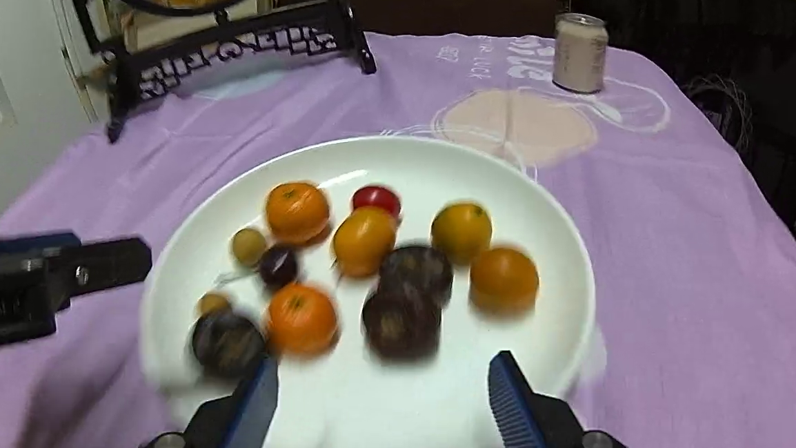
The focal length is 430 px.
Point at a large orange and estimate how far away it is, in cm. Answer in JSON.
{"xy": [297, 211], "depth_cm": 26.3}
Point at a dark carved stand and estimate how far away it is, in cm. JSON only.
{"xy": [313, 27], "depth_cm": 54.2}
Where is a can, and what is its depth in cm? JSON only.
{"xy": [581, 36], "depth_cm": 40.1}
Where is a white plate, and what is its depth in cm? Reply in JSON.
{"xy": [359, 429], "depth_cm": 18.8}
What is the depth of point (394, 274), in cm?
22.7
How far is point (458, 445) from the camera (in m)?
0.16
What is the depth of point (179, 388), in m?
0.18
